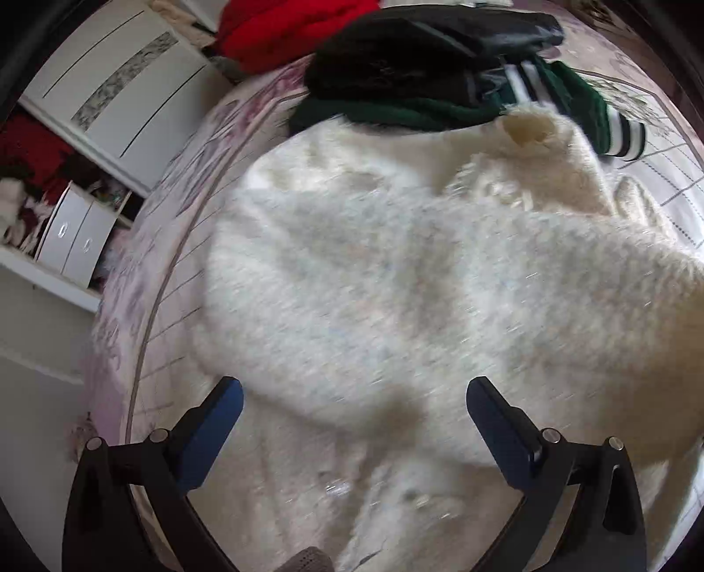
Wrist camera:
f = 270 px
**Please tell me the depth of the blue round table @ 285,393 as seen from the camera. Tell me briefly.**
I don't see the blue round table anywhere in the frame.

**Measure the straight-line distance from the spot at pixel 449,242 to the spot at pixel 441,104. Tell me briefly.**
About 132 mm, straight-line.

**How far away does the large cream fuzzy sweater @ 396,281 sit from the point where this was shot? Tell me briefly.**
About 166 mm from the camera.

